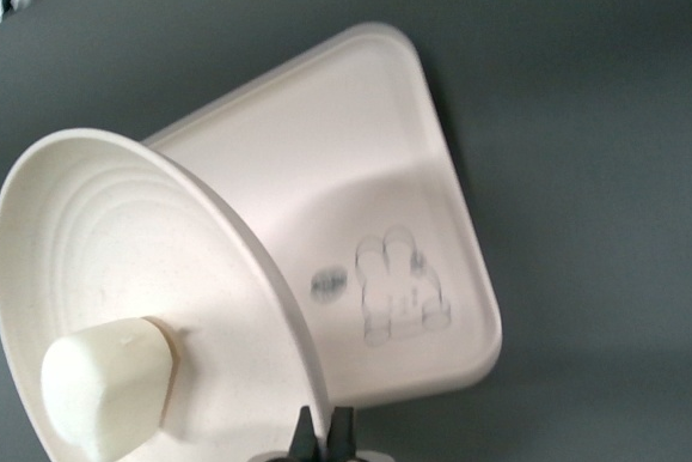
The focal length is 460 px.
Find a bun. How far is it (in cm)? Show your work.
Location: (106, 389)
Opposite edges: (89, 328), (133, 449)
Size in the image = √((133 − 89)² + (449 − 328)²) = 129 px
Physical size ≈ 5.8 cm
Distance from the camera = focal length × physical size ÷ size in the image = 460 × 5.8 ÷ 129 = 20.7 cm
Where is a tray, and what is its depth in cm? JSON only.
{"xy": [371, 217], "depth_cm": 29.3}
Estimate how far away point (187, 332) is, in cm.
20.1
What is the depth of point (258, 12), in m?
0.31
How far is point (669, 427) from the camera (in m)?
0.26
